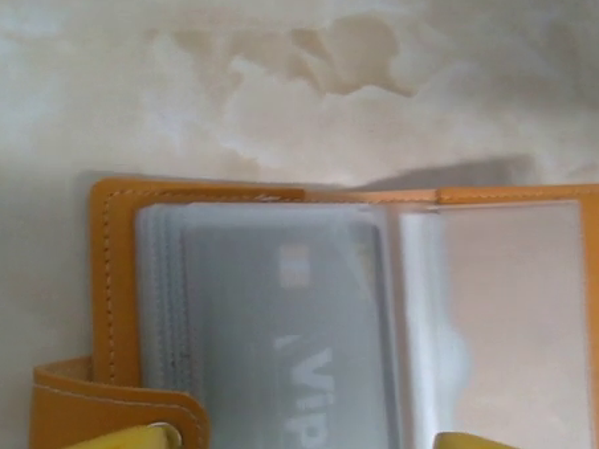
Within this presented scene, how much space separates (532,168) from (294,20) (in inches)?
4.17

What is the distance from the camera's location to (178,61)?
0.470 feet

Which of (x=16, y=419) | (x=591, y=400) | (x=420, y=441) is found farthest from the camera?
(x=591, y=400)

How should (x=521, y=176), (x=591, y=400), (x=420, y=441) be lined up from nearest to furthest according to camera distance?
(x=420, y=441) < (x=591, y=400) < (x=521, y=176)

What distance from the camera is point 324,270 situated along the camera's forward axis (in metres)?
0.136

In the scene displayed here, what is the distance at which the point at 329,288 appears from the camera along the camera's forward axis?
0.445 feet

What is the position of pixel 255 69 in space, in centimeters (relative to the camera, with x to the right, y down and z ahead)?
(-1.3, -4.4, 15.3)

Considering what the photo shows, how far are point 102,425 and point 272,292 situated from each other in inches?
1.97

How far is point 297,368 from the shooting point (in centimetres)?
12.8

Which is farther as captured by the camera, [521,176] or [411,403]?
[521,176]

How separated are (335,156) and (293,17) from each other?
1.73 inches

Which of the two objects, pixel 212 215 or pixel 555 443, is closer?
pixel 212 215

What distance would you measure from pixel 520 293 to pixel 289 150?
84 millimetres

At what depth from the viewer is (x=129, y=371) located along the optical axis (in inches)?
4.67

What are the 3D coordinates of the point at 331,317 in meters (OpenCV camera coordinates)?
(0.008, 0.024, 0.135)

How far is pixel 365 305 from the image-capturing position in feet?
0.456

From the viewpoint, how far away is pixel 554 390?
161 mm

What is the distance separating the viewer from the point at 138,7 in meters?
0.141

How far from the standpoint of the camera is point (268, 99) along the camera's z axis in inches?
6.05

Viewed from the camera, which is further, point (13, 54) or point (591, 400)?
point (591, 400)

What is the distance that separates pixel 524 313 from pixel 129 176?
12.3 centimetres

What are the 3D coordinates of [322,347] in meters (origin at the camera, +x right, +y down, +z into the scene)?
(0.006, 0.032, 0.132)

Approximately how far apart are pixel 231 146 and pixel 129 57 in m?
0.034
